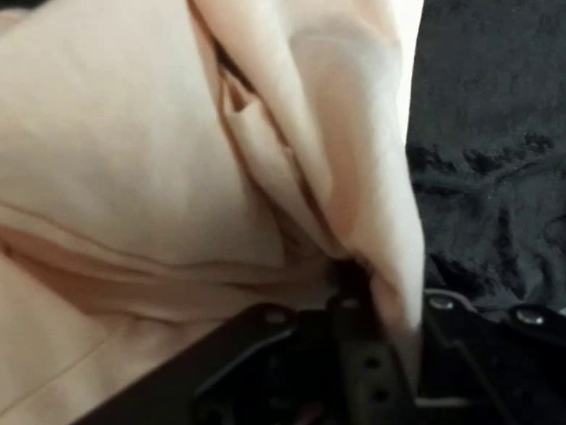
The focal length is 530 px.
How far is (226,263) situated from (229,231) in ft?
0.03

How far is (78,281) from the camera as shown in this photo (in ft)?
0.46

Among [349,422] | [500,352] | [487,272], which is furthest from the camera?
[487,272]

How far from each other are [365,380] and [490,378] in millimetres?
22

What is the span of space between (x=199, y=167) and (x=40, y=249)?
4.6cm

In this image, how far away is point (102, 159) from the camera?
129 mm

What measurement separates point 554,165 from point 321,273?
214 mm

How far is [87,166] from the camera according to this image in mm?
128

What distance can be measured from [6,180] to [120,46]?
0.04 m

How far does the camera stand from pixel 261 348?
11.4 cm

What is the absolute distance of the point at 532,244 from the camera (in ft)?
1.04

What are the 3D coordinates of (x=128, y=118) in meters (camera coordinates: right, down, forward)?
(-0.038, -0.023, 0.128)

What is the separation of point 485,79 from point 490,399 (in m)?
0.21

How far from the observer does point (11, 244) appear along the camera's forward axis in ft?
0.44

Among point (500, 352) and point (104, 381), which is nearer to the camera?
point (500, 352)

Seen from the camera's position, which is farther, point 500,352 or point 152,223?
point 152,223

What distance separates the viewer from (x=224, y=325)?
11.8 cm

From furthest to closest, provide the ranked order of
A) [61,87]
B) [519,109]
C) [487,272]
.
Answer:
1. [487,272]
2. [519,109]
3. [61,87]

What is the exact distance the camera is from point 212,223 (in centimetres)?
14.0

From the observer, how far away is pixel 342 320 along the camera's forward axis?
0.12 m

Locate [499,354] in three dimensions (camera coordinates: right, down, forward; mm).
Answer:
(41, 27, 102)

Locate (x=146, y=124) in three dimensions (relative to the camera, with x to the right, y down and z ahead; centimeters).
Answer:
(-3.4, -2.2, 13.0)
